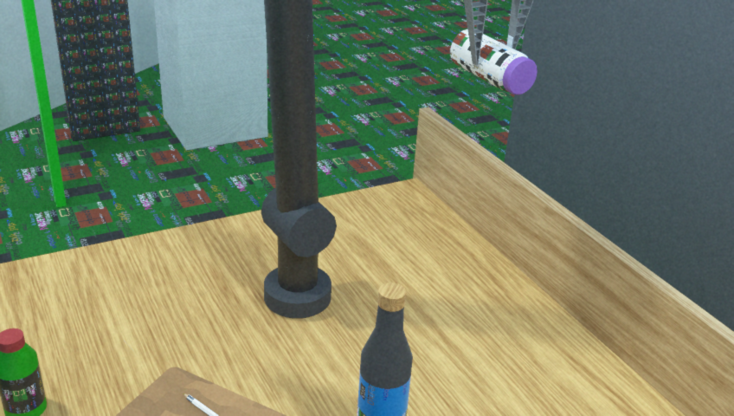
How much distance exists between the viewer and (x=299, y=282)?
1.19 m

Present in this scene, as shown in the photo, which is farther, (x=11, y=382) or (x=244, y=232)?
(x=244, y=232)

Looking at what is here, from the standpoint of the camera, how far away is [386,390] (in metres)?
0.92

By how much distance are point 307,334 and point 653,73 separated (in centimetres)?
106.8

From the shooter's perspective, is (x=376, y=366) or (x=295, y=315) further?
(x=295, y=315)

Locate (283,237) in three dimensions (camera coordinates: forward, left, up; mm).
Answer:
(1130, 117, -41)

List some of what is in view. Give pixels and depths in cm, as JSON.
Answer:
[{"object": "bottle", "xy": [386, 359], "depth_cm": 90.0}, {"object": "jar", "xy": [496, 63], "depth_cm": 118.7}]

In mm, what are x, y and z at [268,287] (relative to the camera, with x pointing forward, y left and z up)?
(1203, 147, -118)

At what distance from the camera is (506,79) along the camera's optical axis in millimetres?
1173

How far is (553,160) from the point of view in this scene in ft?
7.08

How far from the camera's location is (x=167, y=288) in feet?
4.09

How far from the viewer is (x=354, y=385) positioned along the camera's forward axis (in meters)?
1.08

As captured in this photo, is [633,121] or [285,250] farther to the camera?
[633,121]

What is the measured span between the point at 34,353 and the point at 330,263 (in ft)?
1.63

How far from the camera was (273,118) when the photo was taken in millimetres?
1064

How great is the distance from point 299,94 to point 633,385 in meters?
0.60

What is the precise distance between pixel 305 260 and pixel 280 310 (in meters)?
0.09

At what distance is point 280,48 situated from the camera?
1.00 meters
